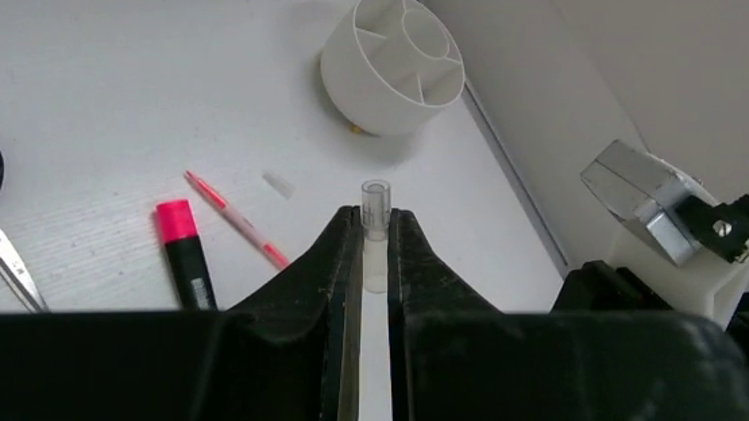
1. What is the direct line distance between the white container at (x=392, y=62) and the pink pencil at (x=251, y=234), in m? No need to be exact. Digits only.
0.23
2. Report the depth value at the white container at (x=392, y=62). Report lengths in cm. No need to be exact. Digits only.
56
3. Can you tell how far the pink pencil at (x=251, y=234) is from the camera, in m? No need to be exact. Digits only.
0.47
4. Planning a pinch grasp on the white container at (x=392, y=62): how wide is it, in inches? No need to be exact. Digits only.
5
